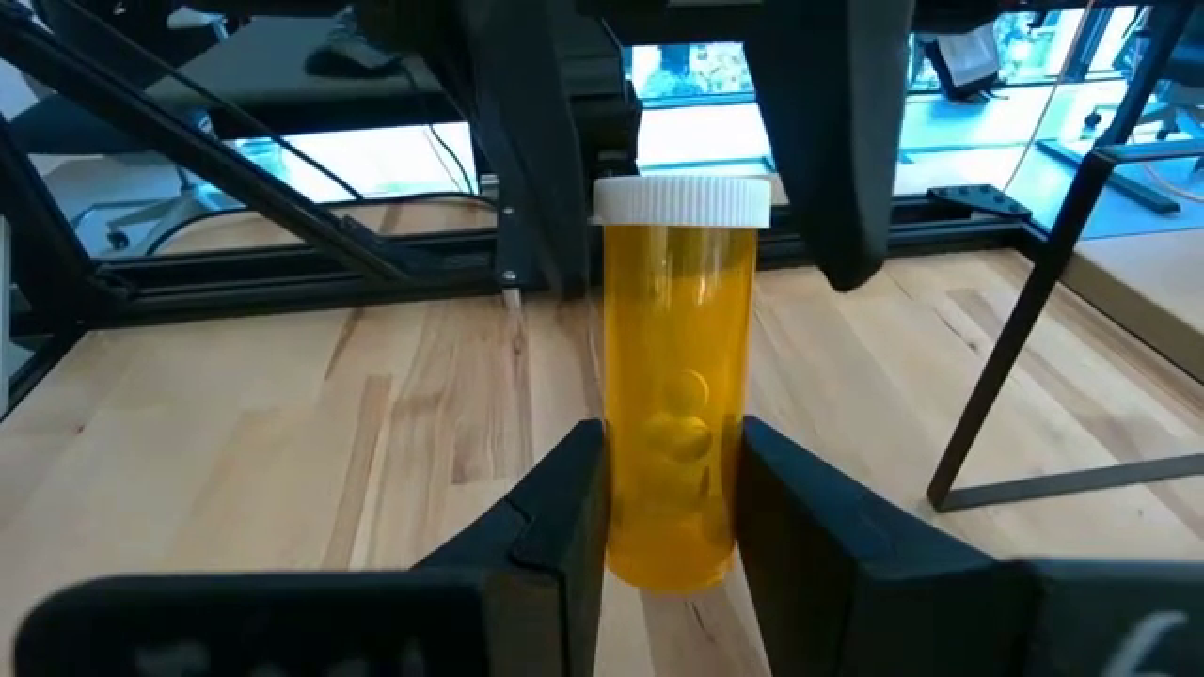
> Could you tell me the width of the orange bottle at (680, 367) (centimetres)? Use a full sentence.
To fit around the orange bottle at (680, 367), the fingers should spread 2.2 cm.
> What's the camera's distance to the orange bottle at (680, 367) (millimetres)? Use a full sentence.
The orange bottle at (680, 367) appears at a camera distance of 91 mm.
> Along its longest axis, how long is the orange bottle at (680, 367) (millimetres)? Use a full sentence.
The longest side of the orange bottle at (680, 367) is approximately 63 mm.
